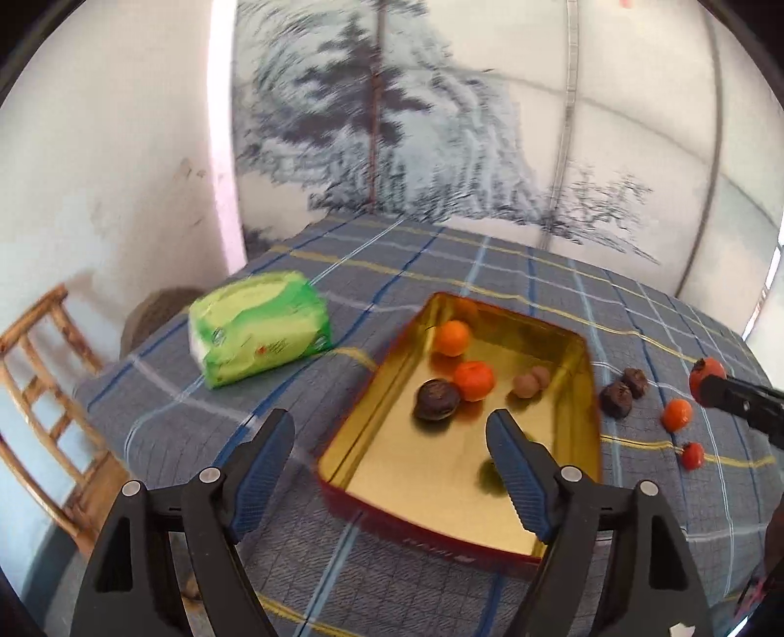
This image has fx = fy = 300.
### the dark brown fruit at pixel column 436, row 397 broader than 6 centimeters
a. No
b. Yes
a

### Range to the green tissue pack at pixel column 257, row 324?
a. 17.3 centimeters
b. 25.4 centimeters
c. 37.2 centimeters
b

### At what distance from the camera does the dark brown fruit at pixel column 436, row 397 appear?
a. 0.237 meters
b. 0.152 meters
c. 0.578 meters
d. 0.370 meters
a

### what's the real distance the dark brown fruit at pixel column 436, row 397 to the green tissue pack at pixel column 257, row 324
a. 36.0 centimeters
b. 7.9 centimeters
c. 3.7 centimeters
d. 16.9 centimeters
d

